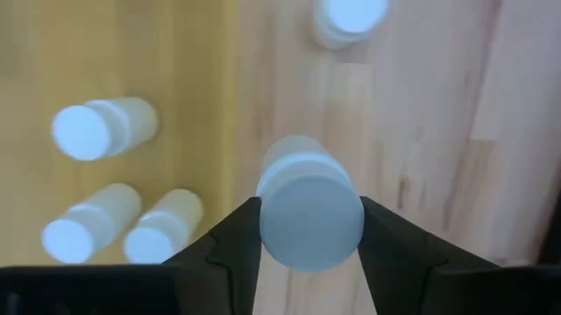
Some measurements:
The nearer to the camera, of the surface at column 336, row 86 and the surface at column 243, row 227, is the surface at column 243, row 227.
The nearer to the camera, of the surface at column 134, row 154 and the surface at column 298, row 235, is the surface at column 298, row 235.
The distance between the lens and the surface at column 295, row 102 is 24.3 cm.
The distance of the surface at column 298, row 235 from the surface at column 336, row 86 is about 17.5 cm.
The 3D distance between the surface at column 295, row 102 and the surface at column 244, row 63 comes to 5.4 cm.
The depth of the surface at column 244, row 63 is 23.5 cm.
